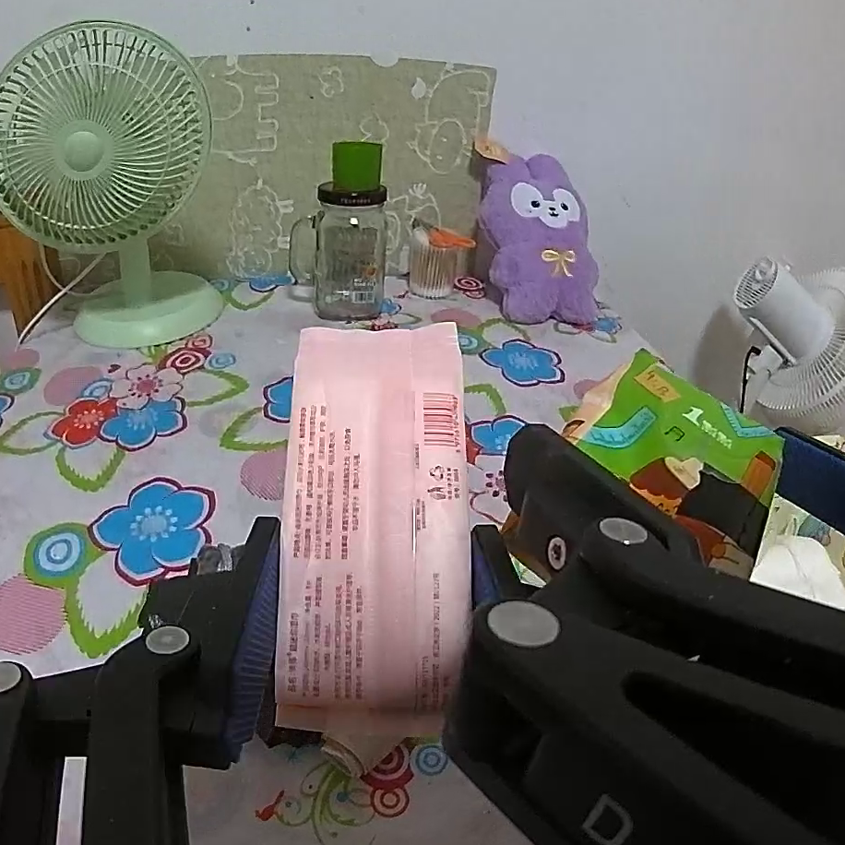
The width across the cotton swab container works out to 7cm.
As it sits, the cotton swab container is 8cm tall.
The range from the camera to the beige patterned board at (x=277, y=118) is 61cm.
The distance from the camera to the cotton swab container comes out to 64cm.
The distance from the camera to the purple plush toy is 60cm.
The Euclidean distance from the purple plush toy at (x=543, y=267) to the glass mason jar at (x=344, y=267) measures 22cm.
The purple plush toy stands 15cm high.
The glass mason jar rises 13cm from the work surface.
